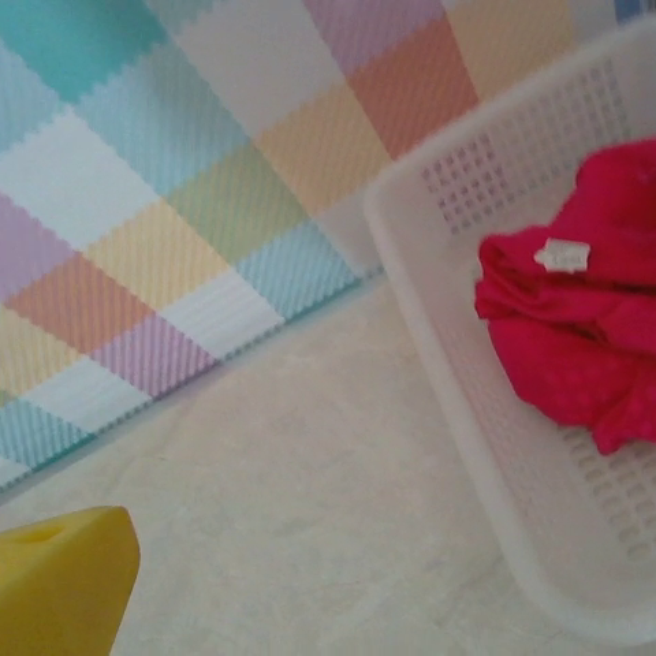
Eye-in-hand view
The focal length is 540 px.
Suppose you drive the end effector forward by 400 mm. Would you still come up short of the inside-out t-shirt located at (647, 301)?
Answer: no
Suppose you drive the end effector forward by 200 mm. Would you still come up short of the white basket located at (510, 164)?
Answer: yes
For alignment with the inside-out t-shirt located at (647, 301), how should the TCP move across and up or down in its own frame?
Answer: The gripper should go 12.7 cm to the right and 3.6 cm down.
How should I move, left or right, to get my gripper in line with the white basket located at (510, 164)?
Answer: Right, as far as I can tell.
